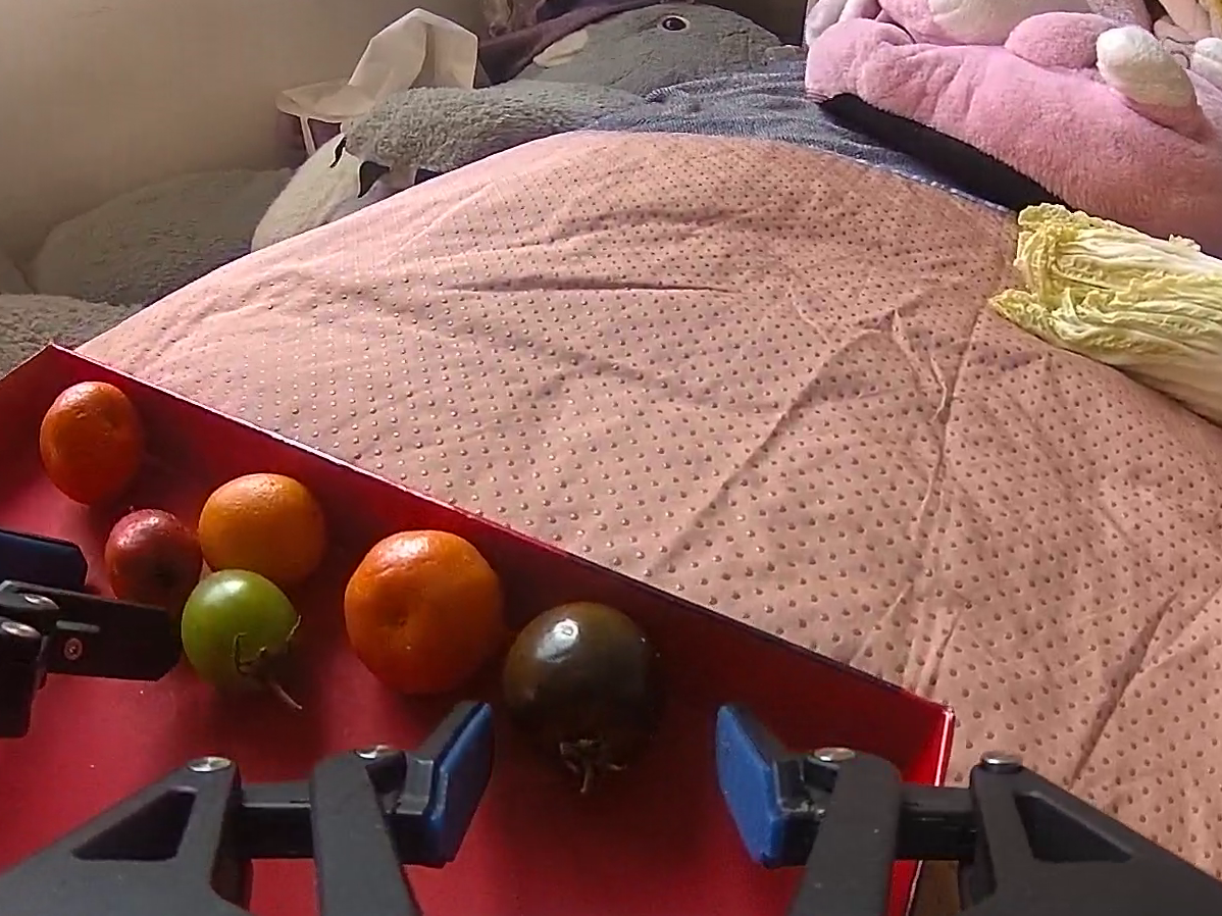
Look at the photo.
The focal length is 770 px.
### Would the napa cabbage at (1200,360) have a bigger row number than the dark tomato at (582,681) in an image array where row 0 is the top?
no

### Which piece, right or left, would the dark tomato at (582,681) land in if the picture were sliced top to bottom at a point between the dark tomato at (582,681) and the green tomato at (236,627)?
right

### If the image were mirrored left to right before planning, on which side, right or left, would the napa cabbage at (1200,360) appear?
left

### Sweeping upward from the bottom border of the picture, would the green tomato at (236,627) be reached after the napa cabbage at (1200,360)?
no

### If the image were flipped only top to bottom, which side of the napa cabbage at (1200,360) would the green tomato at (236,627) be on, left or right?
left

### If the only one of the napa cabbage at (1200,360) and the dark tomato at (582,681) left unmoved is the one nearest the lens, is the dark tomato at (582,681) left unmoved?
yes

